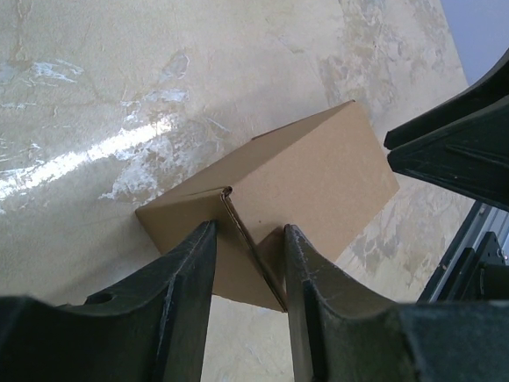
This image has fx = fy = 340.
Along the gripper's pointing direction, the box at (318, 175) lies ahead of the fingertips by 29 mm.
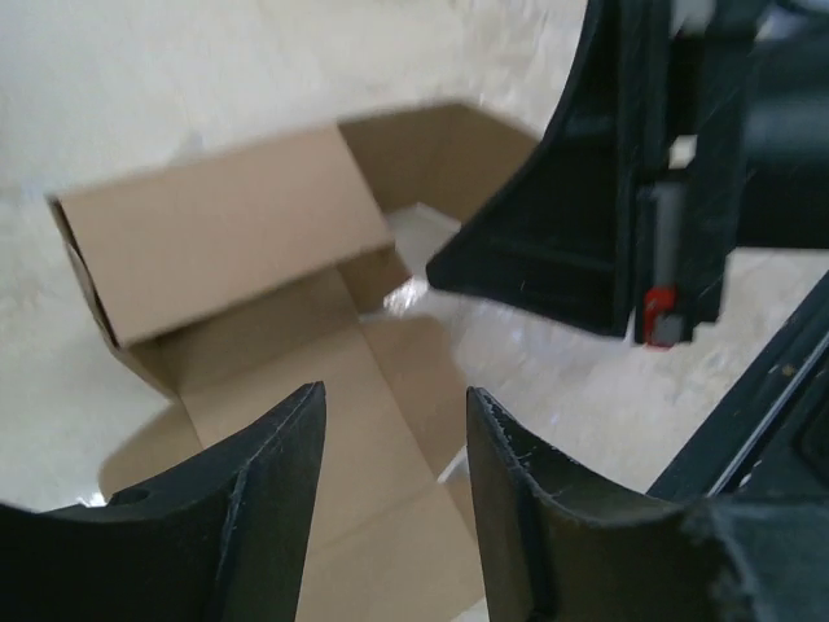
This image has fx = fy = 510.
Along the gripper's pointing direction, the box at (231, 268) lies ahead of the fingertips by 51 mm.
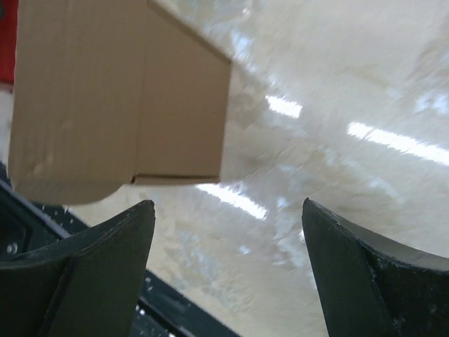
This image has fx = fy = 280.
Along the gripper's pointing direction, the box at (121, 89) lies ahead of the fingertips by 48 mm.
